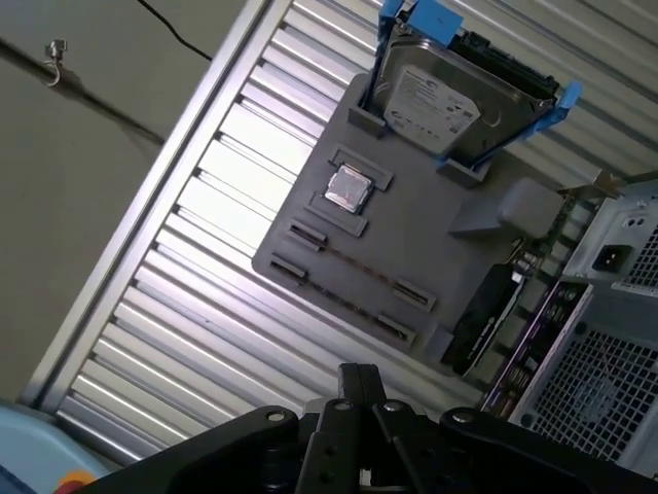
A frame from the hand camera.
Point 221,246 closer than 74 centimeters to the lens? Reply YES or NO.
YES
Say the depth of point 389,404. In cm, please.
11.5 centimeters
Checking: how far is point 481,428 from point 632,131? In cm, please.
40.3 centimeters
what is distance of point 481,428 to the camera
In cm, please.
10.2 centimeters
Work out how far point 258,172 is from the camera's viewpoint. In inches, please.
14.8 inches
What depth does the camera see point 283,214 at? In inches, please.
14.5 inches
